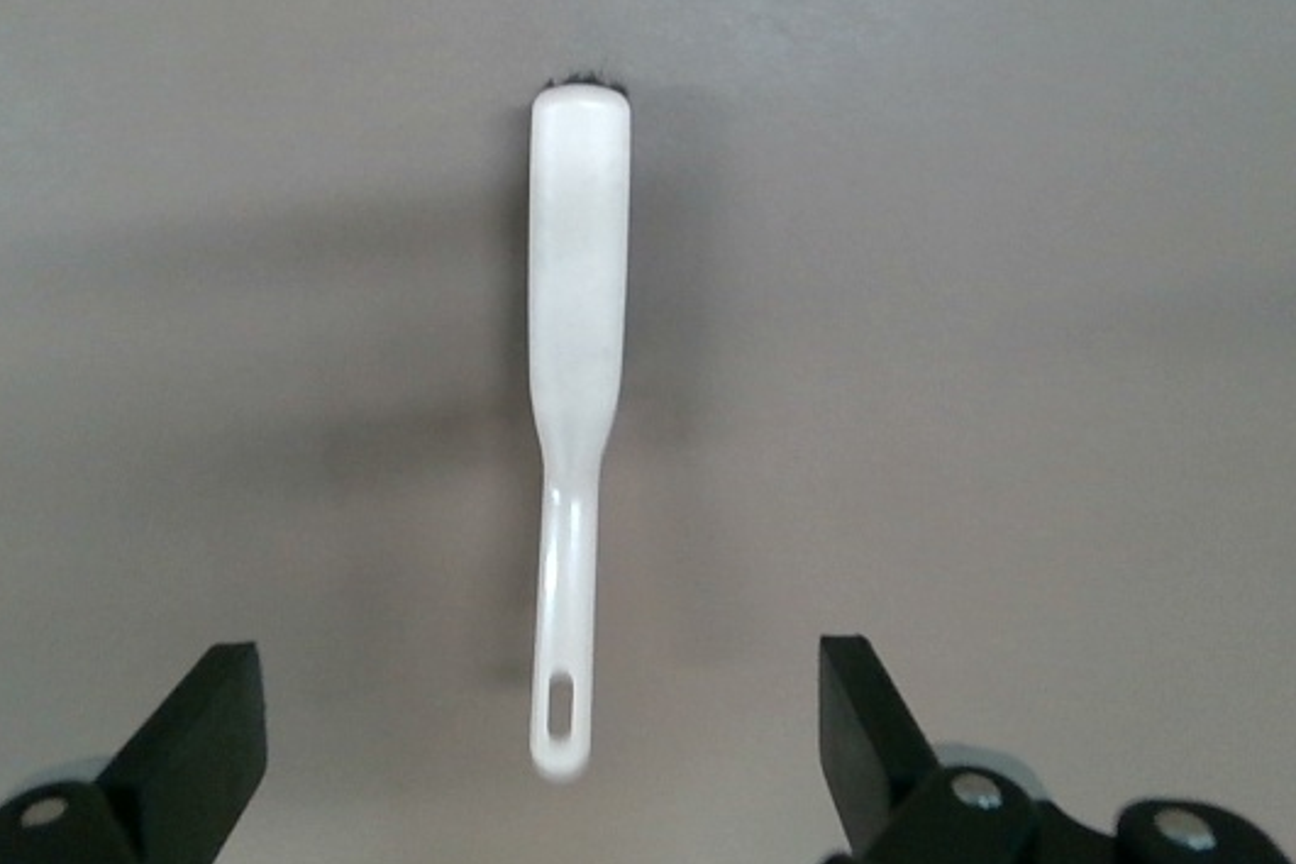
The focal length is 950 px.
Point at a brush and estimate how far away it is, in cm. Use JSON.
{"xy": [577, 308], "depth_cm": 37.9}
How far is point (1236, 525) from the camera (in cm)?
44.9
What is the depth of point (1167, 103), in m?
0.40
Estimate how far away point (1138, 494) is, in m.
0.45
